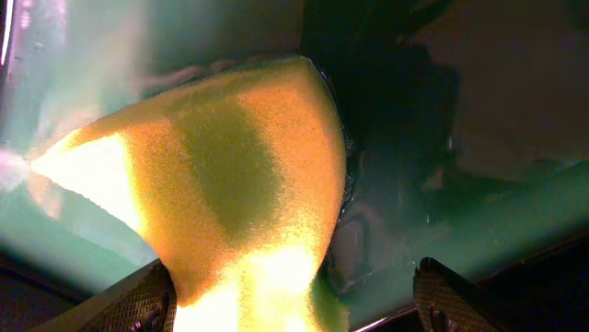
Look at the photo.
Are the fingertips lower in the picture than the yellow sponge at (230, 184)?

Yes.

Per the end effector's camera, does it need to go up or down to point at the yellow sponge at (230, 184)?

In the gripper's camera frame, the direction toward the yellow sponge at (230, 184) is up.

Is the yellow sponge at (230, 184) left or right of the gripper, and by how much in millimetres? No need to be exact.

The off-center distance of the yellow sponge at (230, 184) from the gripper centerline is 16 mm left.

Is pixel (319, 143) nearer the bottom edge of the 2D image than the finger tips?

No.

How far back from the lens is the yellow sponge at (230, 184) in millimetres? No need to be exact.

Seen from the camera, the yellow sponge at (230, 184) lies at a depth of 76 mm.

